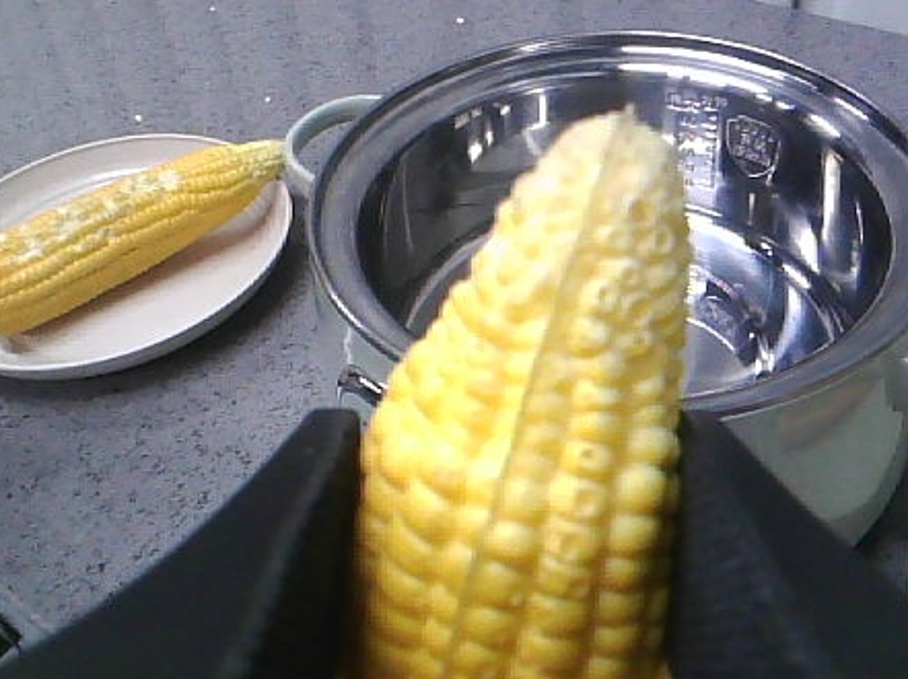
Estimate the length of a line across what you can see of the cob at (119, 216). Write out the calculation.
True size ≈ 4.8 cm
Edges: (105, 185), (144, 269)
Size in the image = √((144 - 105)² + (269 - 185)²) = 93 px
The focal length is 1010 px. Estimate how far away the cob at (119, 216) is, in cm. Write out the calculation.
Distance from the camera = focal length × true size / size in the image = 1010 × 4.8 / 93 = 52.1 cm
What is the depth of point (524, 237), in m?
0.101
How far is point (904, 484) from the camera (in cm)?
42.5
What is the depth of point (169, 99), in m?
0.720
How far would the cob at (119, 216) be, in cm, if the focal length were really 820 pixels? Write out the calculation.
Distance from the camera = focal length × true size / size in the image = 820 × 4.8 / 93 = 42.3 cm
